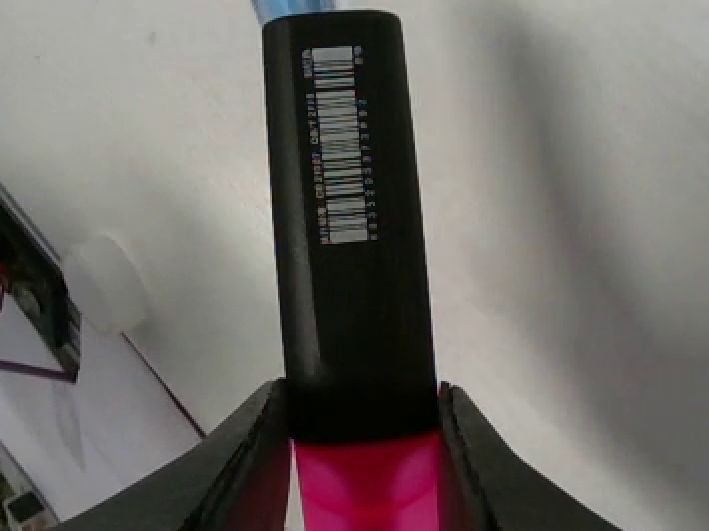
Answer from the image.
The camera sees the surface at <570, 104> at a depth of 6.8 inches.
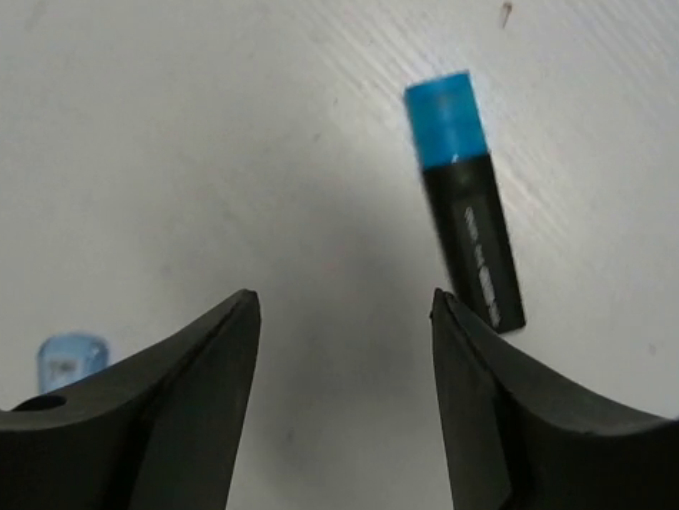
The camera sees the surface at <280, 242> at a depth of 9.4 inches.
